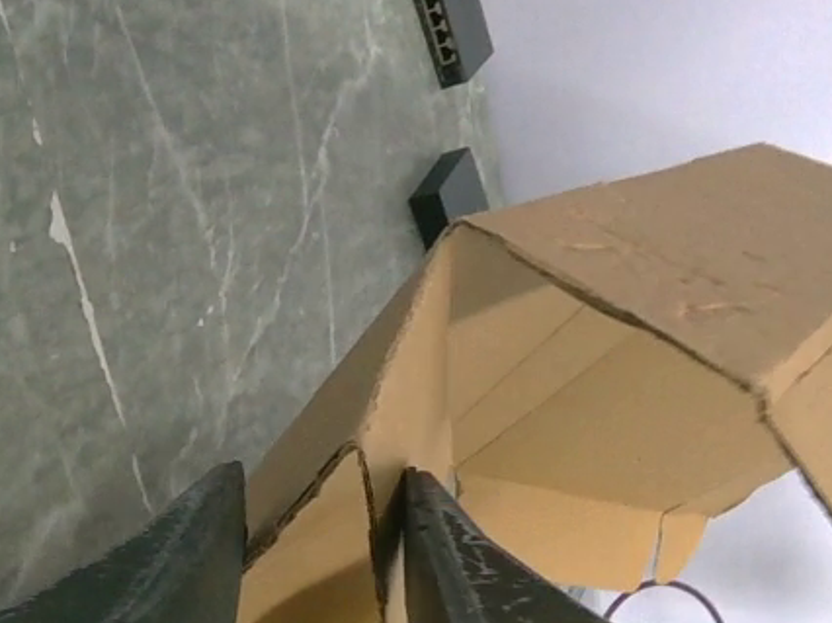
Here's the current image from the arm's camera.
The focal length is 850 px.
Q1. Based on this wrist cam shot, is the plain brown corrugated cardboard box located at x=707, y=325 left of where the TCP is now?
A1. no

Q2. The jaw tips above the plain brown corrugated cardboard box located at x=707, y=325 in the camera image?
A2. no

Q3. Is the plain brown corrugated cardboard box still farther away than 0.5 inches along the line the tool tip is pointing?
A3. yes

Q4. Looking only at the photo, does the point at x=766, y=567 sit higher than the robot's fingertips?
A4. no

